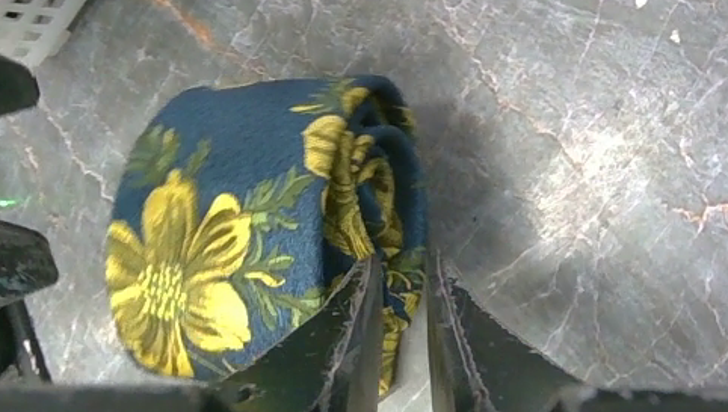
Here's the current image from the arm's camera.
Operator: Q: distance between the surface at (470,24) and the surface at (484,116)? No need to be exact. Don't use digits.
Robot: Three centimetres
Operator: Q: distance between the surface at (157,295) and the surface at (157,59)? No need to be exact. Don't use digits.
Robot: Fifteen centimetres
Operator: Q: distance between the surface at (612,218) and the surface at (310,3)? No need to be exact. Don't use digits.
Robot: Thirteen centimetres
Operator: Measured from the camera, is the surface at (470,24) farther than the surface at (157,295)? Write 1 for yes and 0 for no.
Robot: 1
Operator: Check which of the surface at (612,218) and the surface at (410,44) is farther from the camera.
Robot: The surface at (410,44)
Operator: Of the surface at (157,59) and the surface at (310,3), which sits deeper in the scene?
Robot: The surface at (157,59)
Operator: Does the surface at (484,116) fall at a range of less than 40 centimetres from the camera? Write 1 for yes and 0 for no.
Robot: 1
